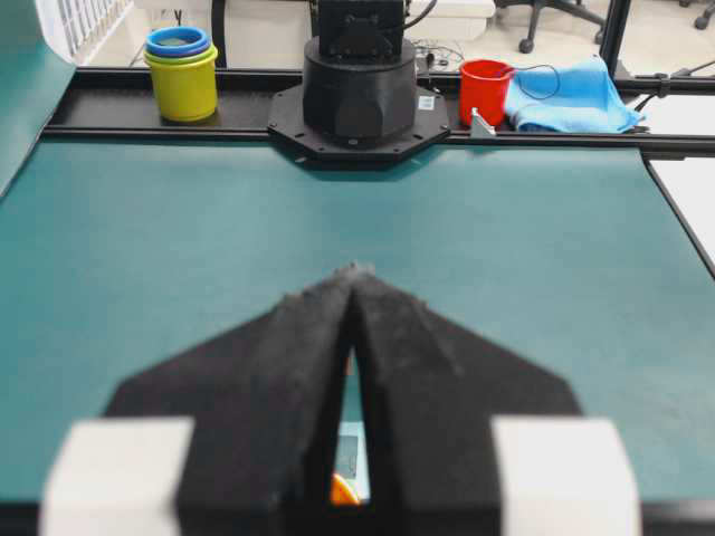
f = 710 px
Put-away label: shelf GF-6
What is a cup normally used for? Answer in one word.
Drinking
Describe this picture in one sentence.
A dark gripper reaches over a green tabletop, with a black robot base, stacked colorful cups, a red cup and a blue cloth along the far edge.
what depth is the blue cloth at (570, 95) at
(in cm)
95.9
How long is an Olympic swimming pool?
50 meters
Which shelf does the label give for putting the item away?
Shelf GF-6
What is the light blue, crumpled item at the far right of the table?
A cloth
